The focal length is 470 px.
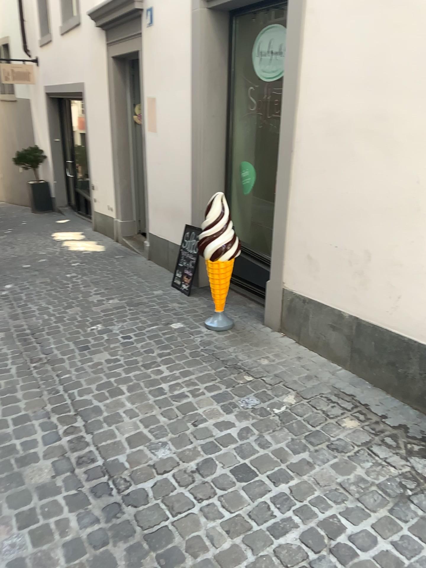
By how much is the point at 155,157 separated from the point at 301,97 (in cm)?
255

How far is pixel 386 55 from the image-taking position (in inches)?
84.4

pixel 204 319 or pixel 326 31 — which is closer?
pixel 326 31

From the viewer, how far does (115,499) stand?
5.96ft

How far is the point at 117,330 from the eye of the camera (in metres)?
3.39

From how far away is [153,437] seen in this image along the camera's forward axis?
7.11ft

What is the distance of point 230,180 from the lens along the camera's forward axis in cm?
422

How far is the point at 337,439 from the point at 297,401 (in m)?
0.34

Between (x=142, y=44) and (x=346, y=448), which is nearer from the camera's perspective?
(x=346, y=448)

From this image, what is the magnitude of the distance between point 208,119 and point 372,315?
2.26 m

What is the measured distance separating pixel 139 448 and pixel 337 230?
4.98 feet

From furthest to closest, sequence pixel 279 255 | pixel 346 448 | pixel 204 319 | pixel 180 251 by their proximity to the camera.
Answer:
pixel 180 251, pixel 204 319, pixel 279 255, pixel 346 448

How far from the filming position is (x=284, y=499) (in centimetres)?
178

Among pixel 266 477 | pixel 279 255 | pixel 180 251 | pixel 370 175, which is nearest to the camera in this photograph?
pixel 266 477

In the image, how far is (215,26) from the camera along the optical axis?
12.1 ft

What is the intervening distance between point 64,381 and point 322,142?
1961mm

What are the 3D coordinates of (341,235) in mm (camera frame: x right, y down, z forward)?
(695, -256, 2572)

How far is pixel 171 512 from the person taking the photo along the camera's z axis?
1.75 meters

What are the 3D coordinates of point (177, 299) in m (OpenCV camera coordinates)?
(-0.31, 0.15, 4.02)

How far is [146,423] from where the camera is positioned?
2264 mm

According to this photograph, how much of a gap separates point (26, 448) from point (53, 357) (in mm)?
949

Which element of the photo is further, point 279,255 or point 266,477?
point 279,255

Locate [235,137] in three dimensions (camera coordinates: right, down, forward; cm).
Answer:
(19, -126, 412)
